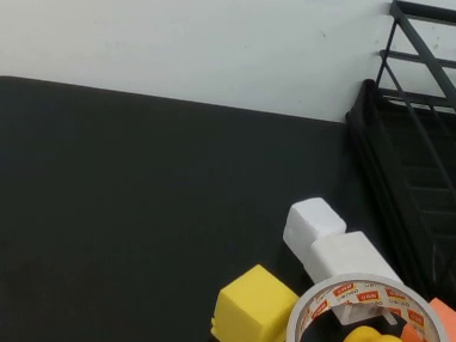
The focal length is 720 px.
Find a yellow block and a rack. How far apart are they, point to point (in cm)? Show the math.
Yellow block: at (254, 306), depth ≈ 42.6 cm
Rack: at (445, 188), depth ≈ 64.2 cm
Difference across the image ≈ 15.5 cm
Depth difference = 64.2 - 42.6 = 21.6 cm
Distance = √(difference across the image² + depth difference²) = √(15.5² + 21.6²) = 26.6 cm
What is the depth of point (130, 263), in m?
0.485
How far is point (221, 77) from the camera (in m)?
0.703
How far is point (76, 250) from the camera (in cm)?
48.5
